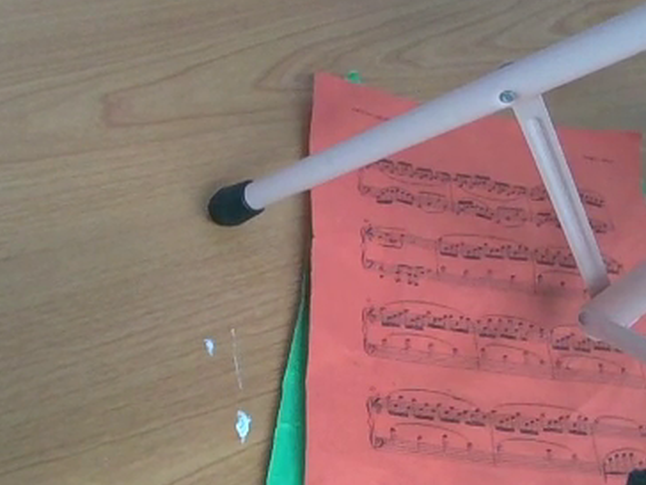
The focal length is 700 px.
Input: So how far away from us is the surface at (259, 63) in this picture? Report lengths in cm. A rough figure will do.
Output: 41 cm
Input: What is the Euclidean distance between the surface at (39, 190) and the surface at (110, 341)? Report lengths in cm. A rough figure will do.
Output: 9 cm
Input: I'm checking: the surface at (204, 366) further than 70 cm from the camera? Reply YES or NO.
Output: NO
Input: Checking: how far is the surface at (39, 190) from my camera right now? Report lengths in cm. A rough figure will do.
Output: 32 cm
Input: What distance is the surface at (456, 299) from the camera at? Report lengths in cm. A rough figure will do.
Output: 36 cm
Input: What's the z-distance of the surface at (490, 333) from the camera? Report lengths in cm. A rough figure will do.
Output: 35 cm
